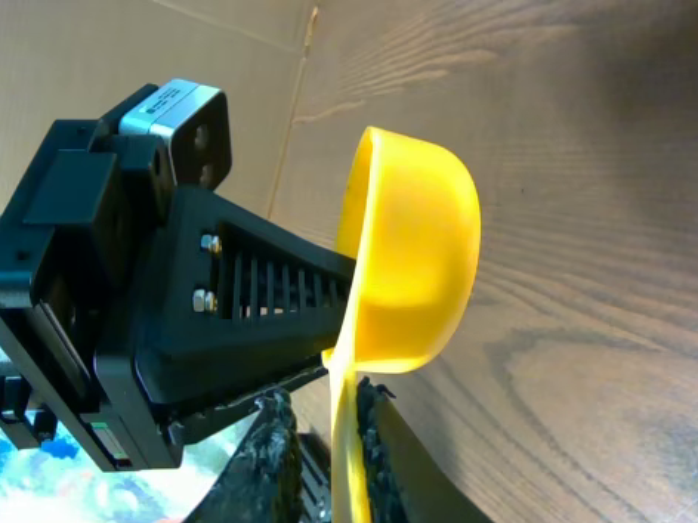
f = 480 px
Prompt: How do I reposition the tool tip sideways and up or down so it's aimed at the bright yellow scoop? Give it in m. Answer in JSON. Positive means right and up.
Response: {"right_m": 0.023, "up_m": 0.034}

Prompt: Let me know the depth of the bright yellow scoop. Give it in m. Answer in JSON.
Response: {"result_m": 0.108}

